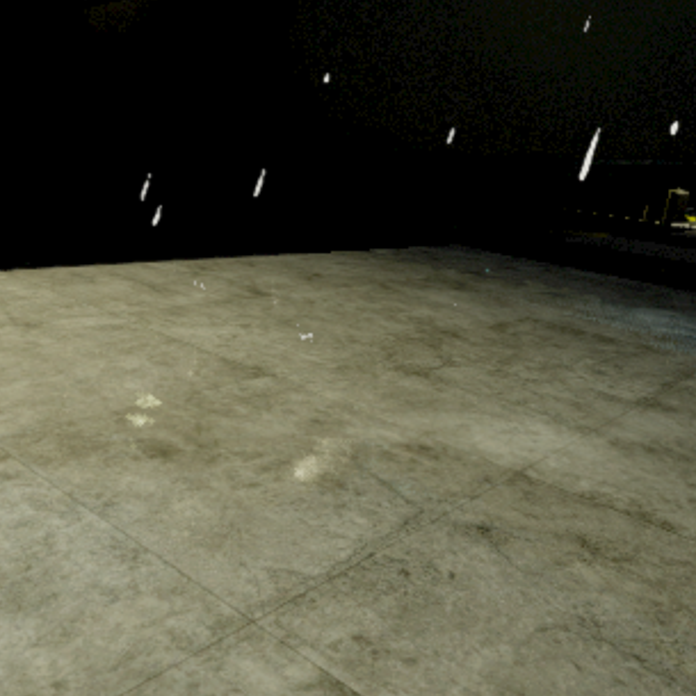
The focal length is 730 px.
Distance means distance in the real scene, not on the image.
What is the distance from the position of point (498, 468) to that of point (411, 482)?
0.37 m

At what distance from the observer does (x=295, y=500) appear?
7.04ft

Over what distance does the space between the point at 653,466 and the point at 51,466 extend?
2.10 meters

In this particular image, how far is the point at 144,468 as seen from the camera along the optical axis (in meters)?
2.25

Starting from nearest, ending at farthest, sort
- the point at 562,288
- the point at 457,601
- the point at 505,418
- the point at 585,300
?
1. the point at 457,601
2. the point at 505,418
3. the point at 585,300
4. the point at 562,288

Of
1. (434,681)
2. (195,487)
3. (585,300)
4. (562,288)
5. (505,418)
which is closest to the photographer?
(434,681)

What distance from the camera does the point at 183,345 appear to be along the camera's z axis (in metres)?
3.59

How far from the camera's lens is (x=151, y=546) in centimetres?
183

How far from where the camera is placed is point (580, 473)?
257 cm

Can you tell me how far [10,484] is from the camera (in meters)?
2.06

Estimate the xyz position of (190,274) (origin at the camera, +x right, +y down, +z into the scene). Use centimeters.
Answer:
(-114, -51, 533)

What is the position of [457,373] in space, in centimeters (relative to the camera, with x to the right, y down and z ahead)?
(54, 14, 362)

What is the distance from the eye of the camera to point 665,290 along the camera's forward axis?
7078 mm

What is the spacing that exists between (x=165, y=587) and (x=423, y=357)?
238cm

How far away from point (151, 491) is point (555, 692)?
123cm

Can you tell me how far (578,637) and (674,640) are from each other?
0.24m

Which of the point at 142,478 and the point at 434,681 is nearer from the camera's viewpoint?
the point at 434,681

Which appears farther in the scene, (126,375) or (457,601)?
(126,375)

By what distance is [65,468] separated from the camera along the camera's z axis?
2194mm

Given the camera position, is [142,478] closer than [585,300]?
Yes

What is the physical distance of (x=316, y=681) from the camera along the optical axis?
1416 mm

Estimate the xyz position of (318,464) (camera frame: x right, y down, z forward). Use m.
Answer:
(-0.10, 0.40, 2.41)

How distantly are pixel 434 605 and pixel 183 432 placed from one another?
1.20m
